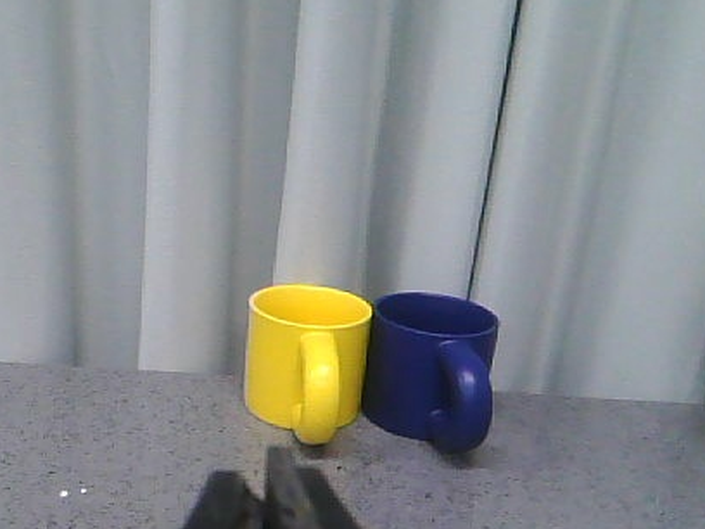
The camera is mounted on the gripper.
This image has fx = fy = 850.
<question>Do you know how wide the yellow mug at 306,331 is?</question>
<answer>Maybe 8.5 cm.</answer>
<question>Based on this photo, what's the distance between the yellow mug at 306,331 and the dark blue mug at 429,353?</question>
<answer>~8.4 cm</answer>
